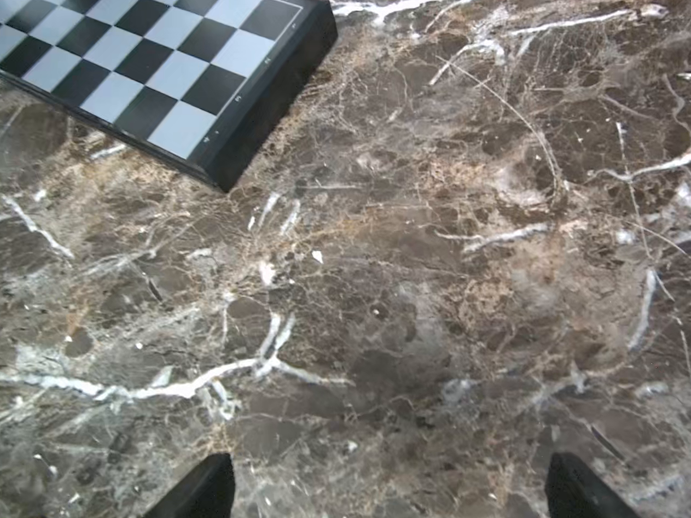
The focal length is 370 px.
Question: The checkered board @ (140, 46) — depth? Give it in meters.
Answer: About 0.258 meters

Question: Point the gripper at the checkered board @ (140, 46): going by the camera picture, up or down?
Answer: Up

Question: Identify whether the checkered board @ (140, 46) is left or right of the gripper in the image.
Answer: Left

